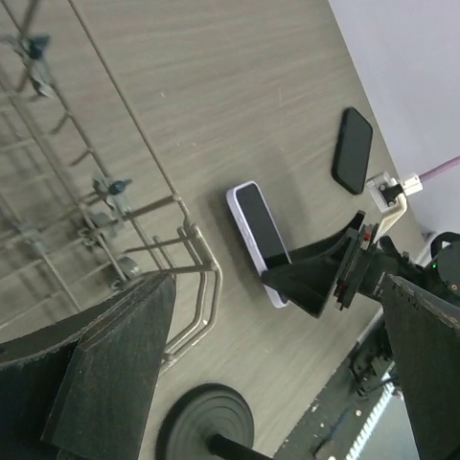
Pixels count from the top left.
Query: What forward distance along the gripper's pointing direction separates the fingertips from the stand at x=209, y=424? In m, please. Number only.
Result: 0.013
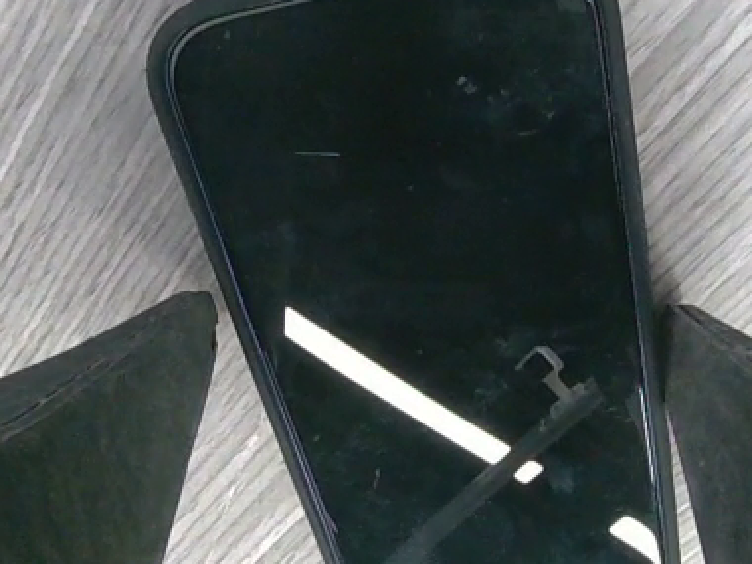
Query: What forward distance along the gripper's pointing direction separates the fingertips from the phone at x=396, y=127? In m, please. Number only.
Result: 0.013
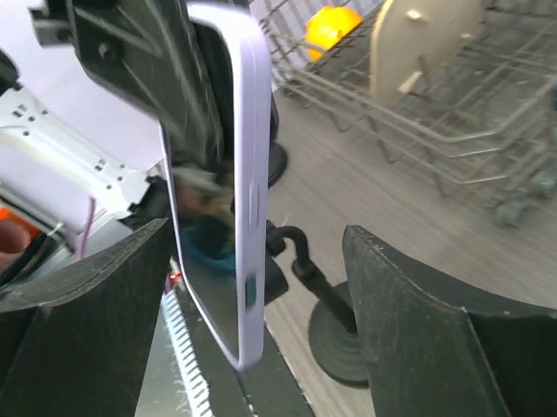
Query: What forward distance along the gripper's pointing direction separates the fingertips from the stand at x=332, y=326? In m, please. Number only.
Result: 0.060
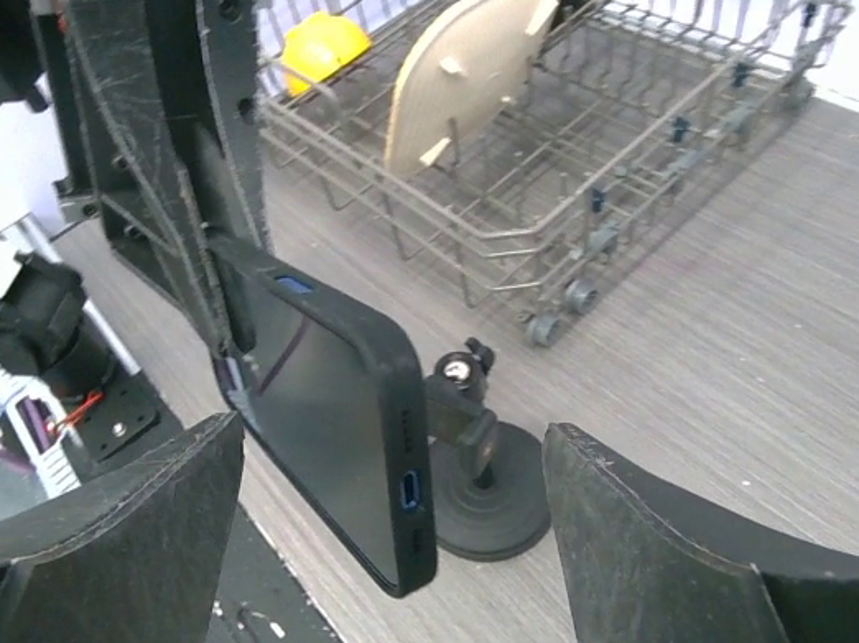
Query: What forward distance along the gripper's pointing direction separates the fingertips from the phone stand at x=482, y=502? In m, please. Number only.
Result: 0.140
